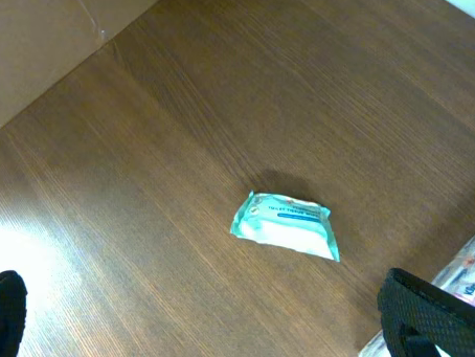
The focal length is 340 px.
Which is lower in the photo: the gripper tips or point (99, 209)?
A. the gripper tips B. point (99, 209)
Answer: A
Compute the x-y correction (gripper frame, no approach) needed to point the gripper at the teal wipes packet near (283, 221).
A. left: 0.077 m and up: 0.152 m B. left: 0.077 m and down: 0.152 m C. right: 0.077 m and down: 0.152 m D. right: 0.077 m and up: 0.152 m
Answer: C
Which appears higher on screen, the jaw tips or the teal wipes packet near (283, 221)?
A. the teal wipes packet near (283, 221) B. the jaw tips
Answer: A
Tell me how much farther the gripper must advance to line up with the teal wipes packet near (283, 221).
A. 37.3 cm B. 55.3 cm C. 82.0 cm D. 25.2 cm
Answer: D
